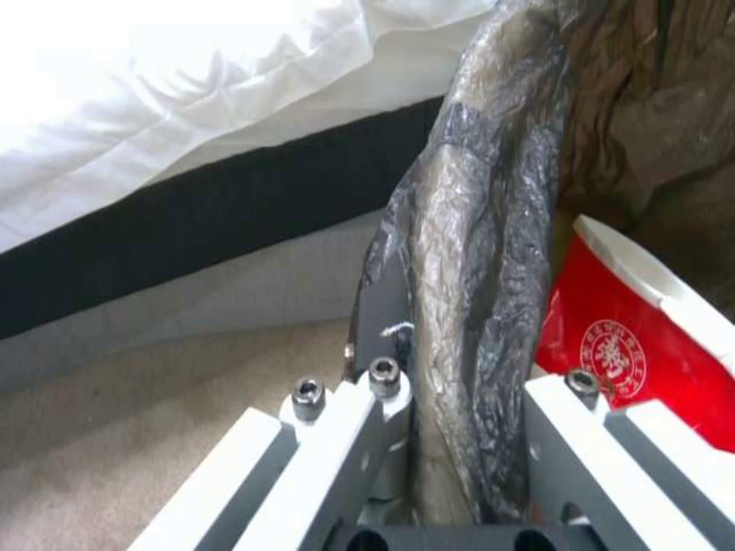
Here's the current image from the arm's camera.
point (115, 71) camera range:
13.2 inches.
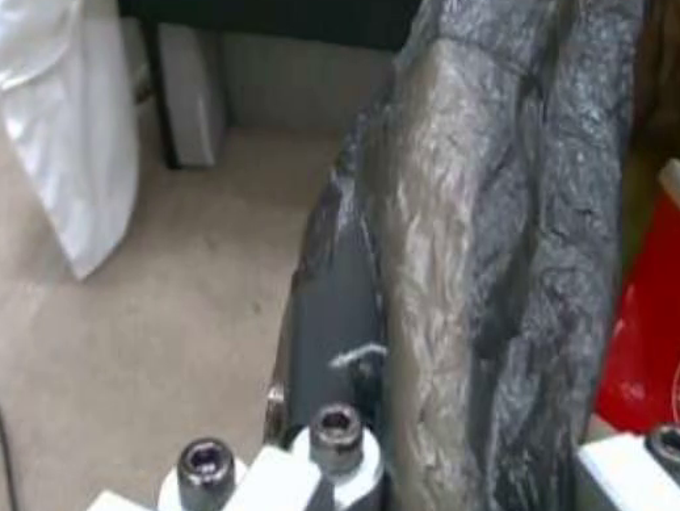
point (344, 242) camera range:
5.1 inches.
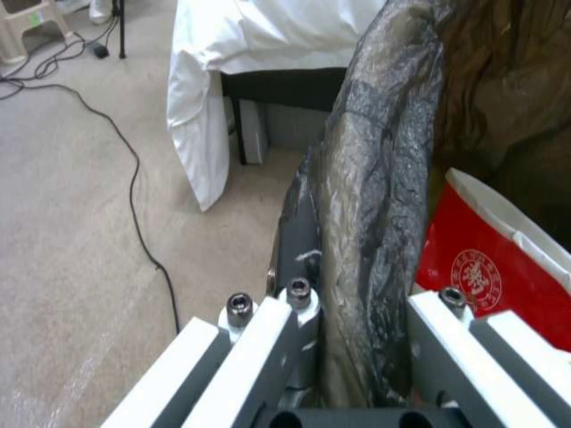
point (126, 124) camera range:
40.9 inches.
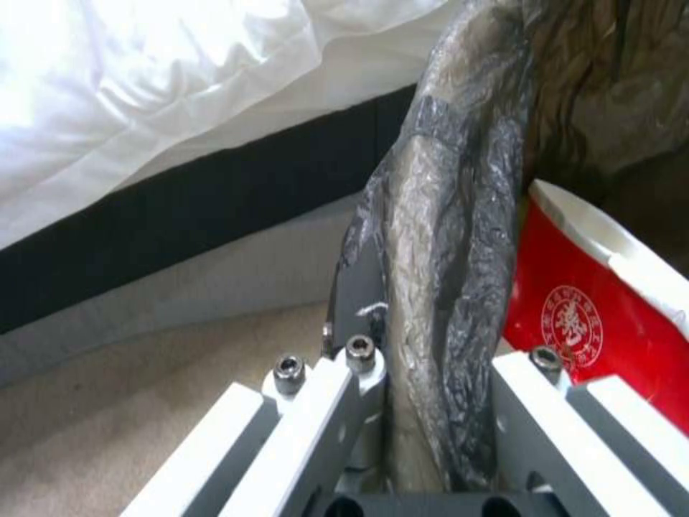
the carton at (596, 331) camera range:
7.2 inches.
